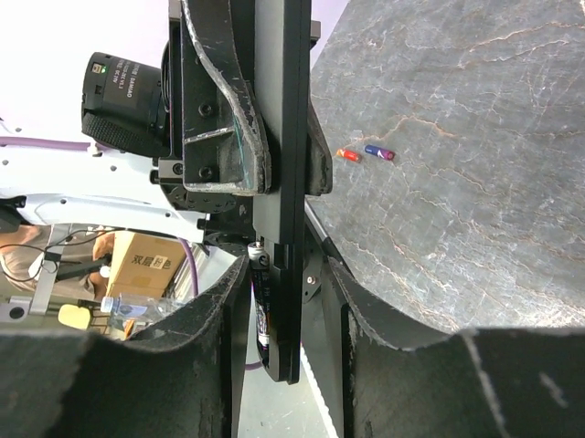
how much do we shift the wrist sideways to center the fingers on the orange battery at x=352, y=155
Use centimetres.
Answer:
8.5 right
how far forward must the claw go to be level with the orange battery at x=352, y=155
Use centimetres. Leave out the unit.
Answer:
27.5
